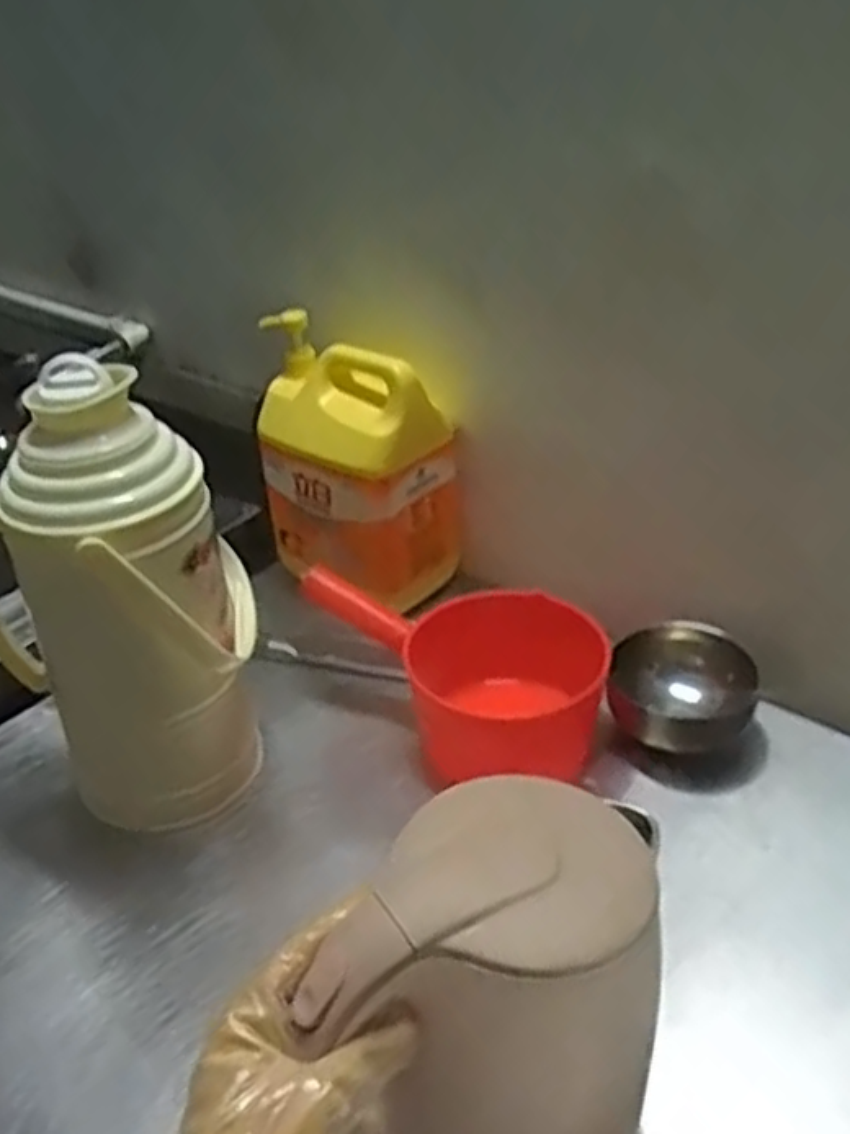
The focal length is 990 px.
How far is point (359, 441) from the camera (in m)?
1.008
